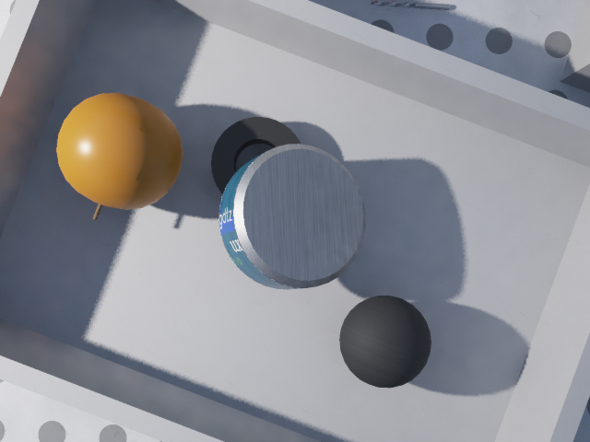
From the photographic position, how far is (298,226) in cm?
37.5

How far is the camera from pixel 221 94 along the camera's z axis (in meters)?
0.441

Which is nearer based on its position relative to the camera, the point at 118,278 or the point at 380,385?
the point at 380,385

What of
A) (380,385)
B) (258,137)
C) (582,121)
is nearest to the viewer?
(582,121)

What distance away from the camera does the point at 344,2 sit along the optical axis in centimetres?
44.7

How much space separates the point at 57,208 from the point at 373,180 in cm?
21.3

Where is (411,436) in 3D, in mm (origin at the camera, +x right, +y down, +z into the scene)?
(77, 144, 435)

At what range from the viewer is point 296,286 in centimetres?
37.4

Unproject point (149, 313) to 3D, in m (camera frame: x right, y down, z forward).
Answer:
(-0.097, 0.062, 0.436)

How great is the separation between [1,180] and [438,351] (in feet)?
0.989

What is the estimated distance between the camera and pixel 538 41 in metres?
0.447

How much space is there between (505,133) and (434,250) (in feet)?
0.301

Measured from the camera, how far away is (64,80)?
0.440 metres

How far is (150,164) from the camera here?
0.376 meters

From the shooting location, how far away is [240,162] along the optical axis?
440mm

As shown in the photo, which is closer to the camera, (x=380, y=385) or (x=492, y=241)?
(x=380, y=385)

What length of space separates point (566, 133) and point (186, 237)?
24.7cm
